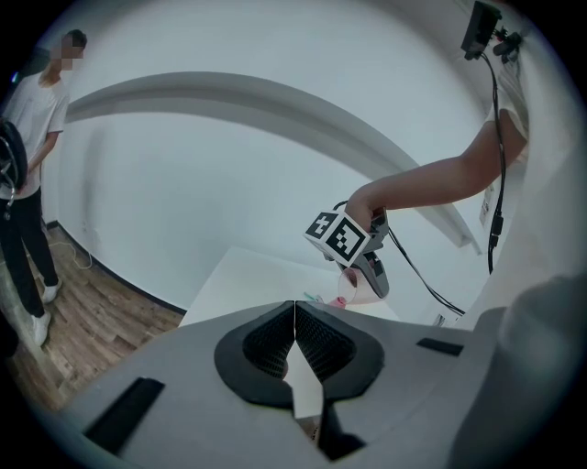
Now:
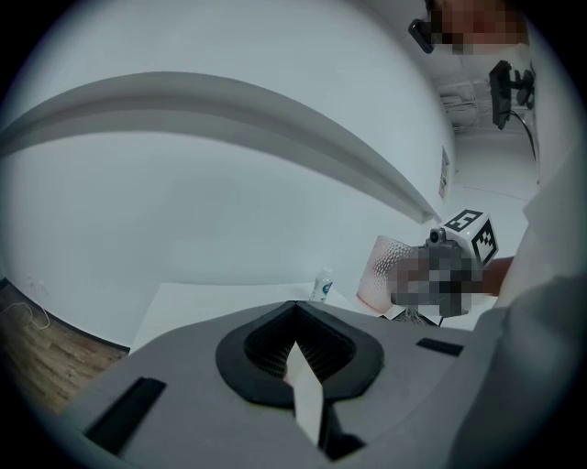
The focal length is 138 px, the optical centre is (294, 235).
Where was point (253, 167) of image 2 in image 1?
[325, 169]
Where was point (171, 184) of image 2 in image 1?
[258, 170]
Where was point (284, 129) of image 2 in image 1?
[352, 142]
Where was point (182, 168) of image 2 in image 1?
[270, 159]
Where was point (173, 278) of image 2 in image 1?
[239, 246]
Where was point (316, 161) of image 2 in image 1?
[374, 172]
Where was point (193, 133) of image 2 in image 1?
[281, 133]
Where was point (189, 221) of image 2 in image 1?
[267, 201]
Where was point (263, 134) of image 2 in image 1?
[336, 144]
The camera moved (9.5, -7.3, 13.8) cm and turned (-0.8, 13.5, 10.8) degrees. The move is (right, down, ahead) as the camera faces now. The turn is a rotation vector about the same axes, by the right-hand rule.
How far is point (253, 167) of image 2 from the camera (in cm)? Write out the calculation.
In image 1: (325, 169)
Lens distortion: too large to triangulate
Depth ~ 49.4 cm
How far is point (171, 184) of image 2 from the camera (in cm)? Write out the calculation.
In image 1: (258, 170)
Lens distortion: too large to triangulate
Depth ~ 39.0 cm
